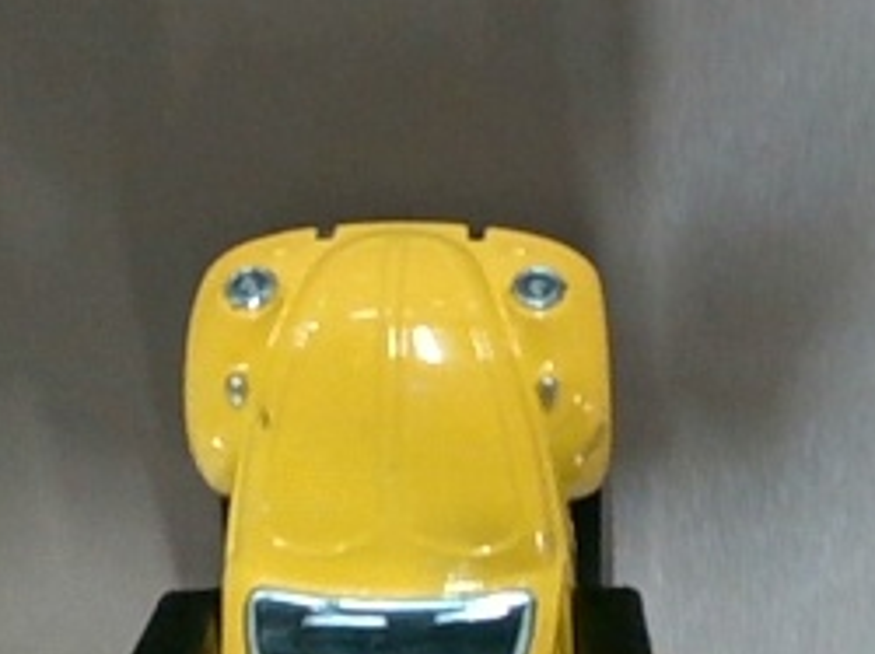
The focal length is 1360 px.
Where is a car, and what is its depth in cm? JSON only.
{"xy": [397, 631], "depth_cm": 13.1}
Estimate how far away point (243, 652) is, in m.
0.131
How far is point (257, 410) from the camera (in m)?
0.139
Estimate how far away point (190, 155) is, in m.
0.159
